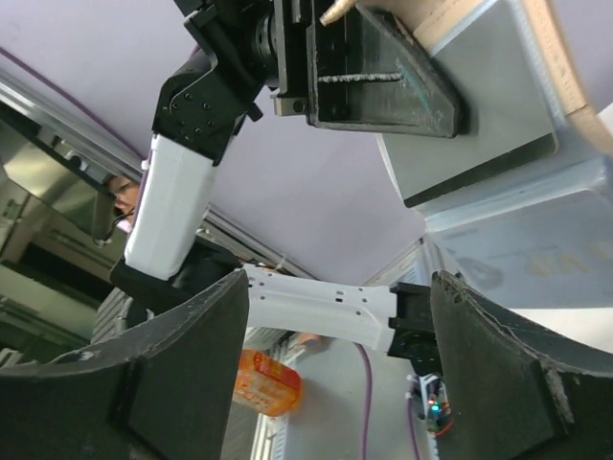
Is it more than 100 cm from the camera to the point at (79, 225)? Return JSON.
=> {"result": false}
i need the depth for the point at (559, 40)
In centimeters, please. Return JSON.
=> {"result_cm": 11.5}
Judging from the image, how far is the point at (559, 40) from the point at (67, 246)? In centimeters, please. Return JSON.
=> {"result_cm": 552.4}
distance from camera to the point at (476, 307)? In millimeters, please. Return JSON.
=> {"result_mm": 101}
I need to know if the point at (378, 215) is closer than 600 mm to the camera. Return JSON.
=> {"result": false}
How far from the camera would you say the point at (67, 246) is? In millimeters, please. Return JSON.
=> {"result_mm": 4897}
